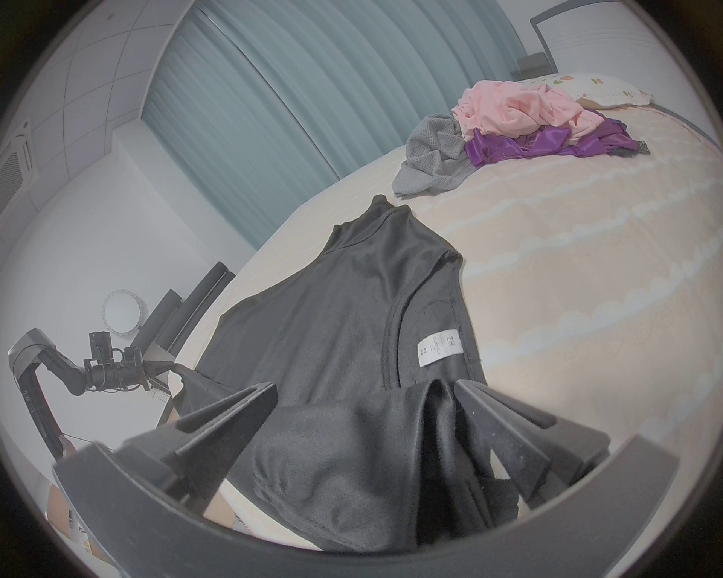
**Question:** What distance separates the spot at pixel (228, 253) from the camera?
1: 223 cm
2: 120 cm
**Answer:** 1: 223 cm

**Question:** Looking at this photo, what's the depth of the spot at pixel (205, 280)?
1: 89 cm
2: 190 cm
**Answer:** 2: 190 cm

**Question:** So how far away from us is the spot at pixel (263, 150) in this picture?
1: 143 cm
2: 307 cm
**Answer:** 1: 143 cm

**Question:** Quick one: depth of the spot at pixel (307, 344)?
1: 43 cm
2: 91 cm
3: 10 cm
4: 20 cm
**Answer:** 4: 20 cm

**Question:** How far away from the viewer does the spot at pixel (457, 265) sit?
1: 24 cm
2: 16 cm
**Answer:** 2: 16 cm

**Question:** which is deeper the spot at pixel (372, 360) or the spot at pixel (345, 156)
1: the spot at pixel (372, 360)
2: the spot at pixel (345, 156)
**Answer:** 2: the spot at pixel (345, 156)

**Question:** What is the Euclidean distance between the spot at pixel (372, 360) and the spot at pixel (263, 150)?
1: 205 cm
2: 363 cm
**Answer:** 1: 205 cm

